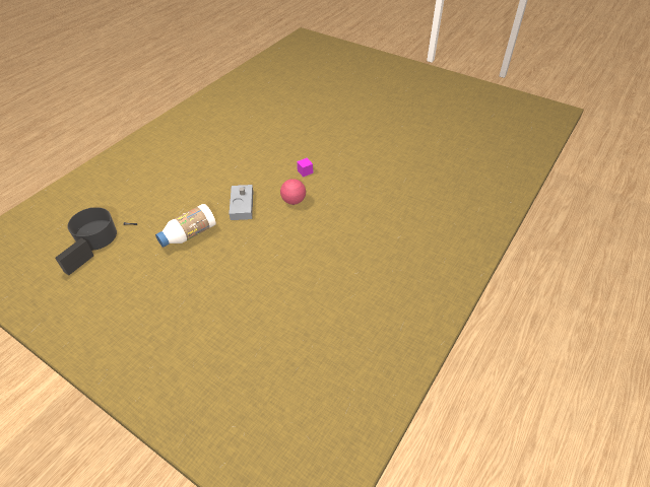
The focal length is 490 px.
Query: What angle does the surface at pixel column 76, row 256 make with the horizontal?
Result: 89°.
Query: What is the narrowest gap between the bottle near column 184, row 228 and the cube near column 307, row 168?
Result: 246 millimeters.
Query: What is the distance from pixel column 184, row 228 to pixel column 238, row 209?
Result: 126 millimeters.
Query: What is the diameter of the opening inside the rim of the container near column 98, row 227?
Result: 82 millimeters.
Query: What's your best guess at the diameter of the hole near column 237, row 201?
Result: 23 millimeters.
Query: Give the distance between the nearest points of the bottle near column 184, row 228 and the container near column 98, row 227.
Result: 99 millimeters.
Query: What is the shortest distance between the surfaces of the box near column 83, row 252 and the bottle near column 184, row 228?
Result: 128 millimeters.
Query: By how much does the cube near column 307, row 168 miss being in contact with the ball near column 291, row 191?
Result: 58 millimeters.
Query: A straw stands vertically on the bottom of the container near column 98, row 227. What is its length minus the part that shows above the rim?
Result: 35 millimeters.
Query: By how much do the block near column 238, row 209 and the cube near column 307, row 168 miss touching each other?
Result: 122 millimeters.
